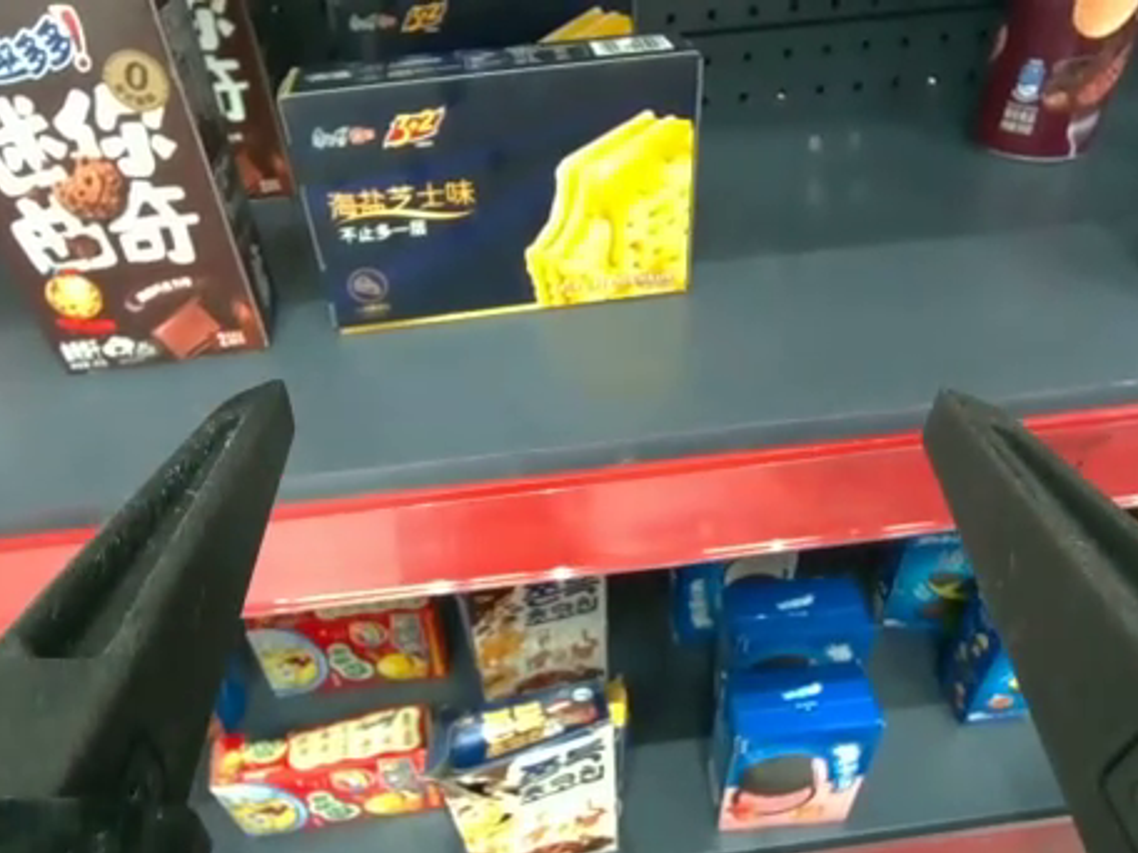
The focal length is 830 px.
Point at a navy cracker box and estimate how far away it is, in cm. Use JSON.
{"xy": [490, 163], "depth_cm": 32.0}
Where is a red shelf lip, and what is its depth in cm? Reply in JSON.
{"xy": [640, 515], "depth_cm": 29.8}
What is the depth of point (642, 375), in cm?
33.1
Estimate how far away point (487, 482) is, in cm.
29.9
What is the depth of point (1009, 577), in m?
0.101
